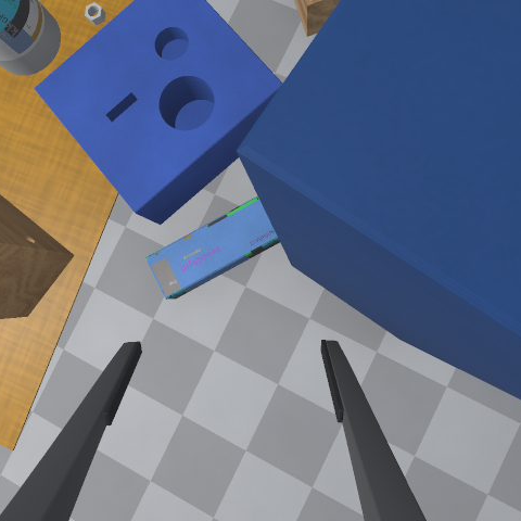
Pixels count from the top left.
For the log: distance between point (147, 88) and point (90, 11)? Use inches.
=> 3
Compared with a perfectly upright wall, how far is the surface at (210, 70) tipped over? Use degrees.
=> 90
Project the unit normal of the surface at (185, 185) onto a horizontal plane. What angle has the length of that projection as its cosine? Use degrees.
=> 0
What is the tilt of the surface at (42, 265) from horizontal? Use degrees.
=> 90
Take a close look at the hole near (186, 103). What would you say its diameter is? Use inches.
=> 1
